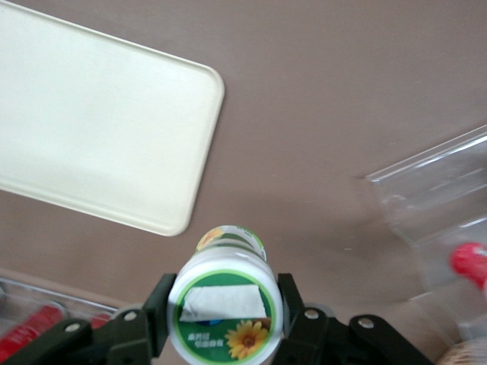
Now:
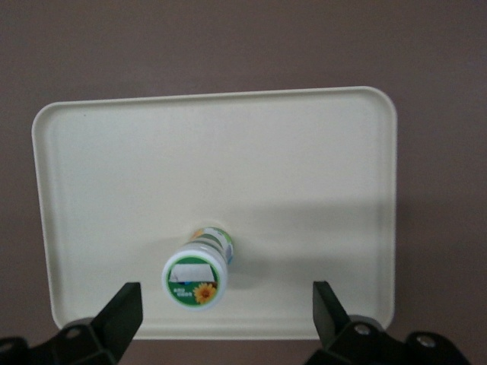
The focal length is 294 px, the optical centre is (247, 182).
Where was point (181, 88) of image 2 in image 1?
[82, 21]
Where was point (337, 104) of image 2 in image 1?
[187, 73]
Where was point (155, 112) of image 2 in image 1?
[58, 31]
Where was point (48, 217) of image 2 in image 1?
out of view
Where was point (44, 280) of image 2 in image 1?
out of view
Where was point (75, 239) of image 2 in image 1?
out of view
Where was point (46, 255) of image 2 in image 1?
out of view
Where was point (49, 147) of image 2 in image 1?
out of view
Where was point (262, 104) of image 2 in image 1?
[137, 54]
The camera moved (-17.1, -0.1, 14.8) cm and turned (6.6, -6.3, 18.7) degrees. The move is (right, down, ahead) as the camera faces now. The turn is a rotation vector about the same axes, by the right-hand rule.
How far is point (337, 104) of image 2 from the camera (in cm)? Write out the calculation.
Same point in image 1: (187, 73)
Lens distortion: small
Without the rotation = (187, 73) rotated by (-6.6, 6.3, -18.7) degrees = (196, 130)
Disparity in x = 196 - 337 = -141 px
Pixels from centre = 196 - 247 = -51 px
Depth = (focal length * move right - pixels from centre * move ahead) / disparity = (294 * (-17.1) - (-51) * 14.8) / (-141) = (-5027.4 - (-754.8)) / (-141) = -4272.6 / (-141) = 30.3 cm
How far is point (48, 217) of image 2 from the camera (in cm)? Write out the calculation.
Same point in image 1: out of view, so can't triangulate
Depth by eye ~ 32.8 cm
